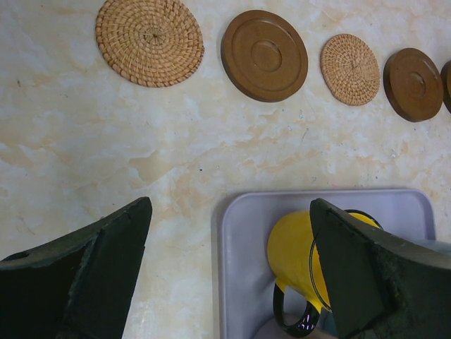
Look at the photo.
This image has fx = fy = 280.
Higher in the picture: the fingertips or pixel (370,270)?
the fingertips
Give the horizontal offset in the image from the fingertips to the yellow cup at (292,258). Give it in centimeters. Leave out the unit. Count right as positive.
+5.6
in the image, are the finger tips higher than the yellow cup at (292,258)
yes
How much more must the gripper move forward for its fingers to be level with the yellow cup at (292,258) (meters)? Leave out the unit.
0.017
